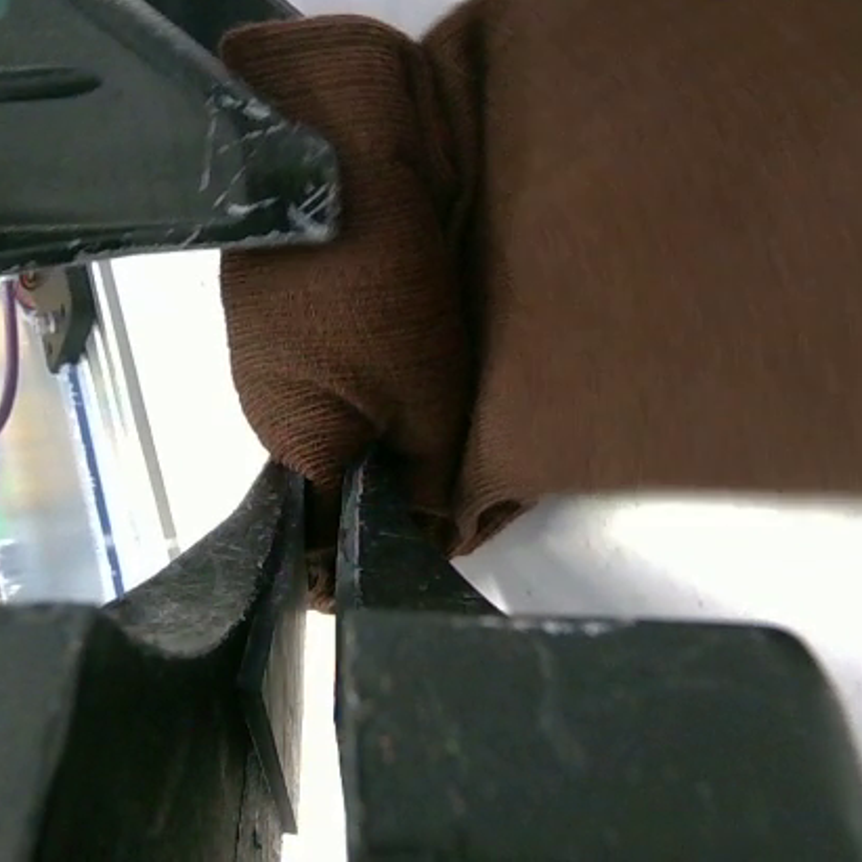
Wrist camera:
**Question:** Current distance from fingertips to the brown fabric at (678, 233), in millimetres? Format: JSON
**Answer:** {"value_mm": 74}

